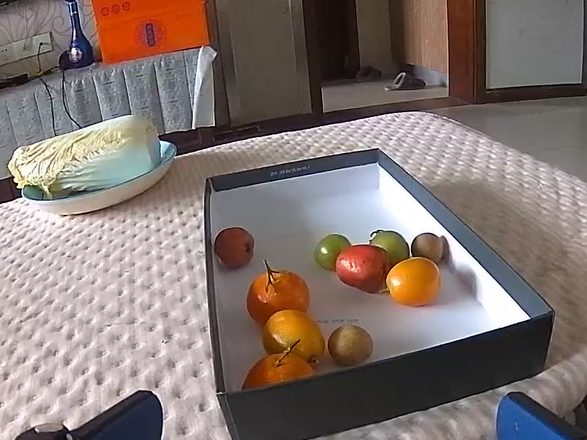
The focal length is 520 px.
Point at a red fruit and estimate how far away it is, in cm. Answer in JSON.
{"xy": [360, 265], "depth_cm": 33.8}
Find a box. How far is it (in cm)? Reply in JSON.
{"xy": [149, 2], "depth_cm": 153.9}
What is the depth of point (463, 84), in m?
2.707
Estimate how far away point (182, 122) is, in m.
1.803
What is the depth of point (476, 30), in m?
2.462
